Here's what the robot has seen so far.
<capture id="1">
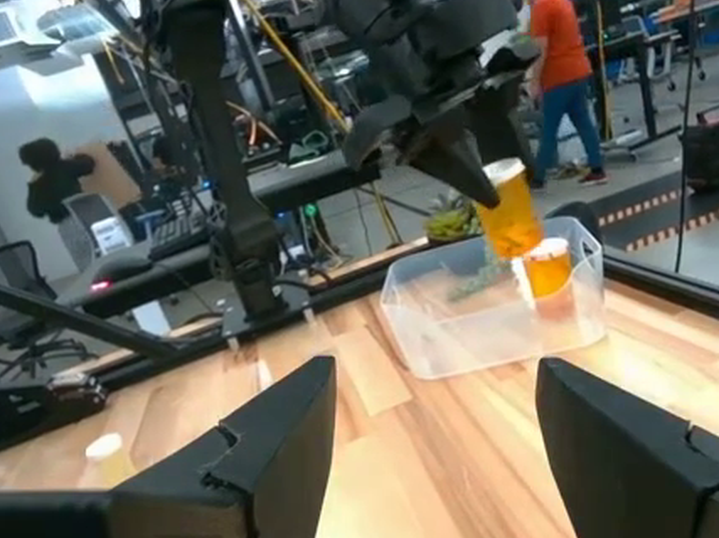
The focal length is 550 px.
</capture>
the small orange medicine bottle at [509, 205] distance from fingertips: 0.321 meters
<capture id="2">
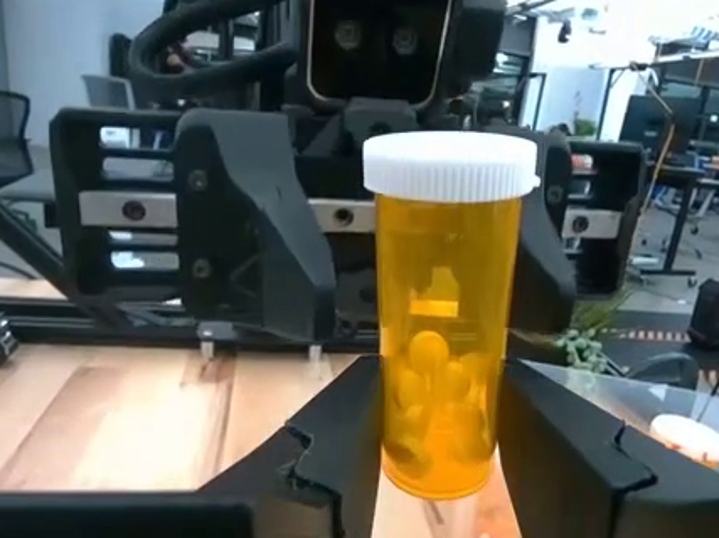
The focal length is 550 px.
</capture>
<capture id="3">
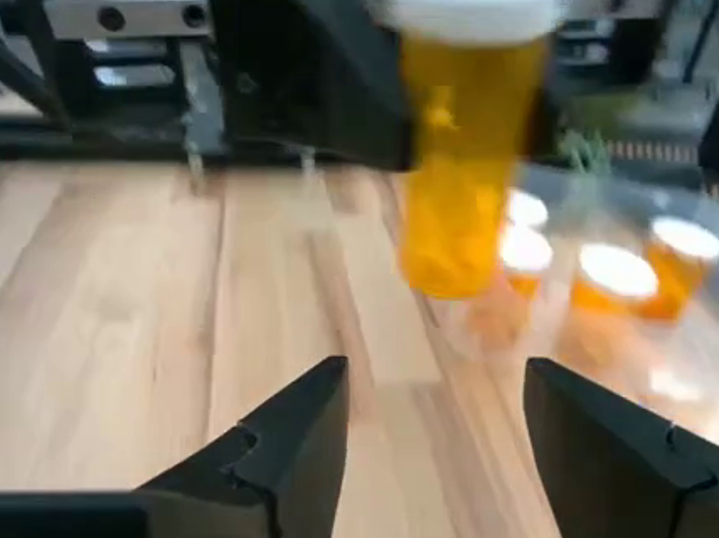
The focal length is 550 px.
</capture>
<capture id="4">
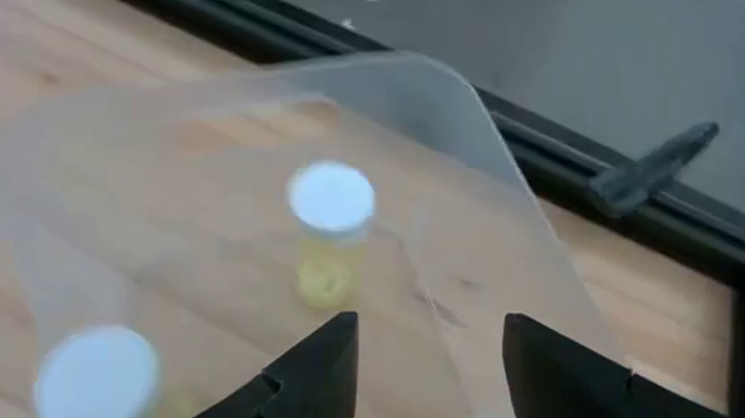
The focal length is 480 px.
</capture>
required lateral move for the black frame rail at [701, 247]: right
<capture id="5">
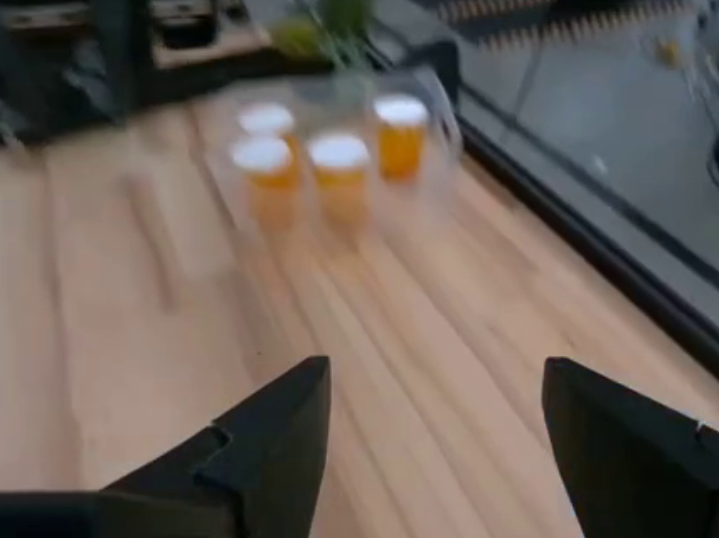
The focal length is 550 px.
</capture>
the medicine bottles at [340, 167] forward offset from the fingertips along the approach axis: 0.335 meters
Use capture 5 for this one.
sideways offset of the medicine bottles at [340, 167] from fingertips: 0.051 meters left
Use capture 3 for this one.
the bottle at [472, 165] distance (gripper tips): 0.042 meters
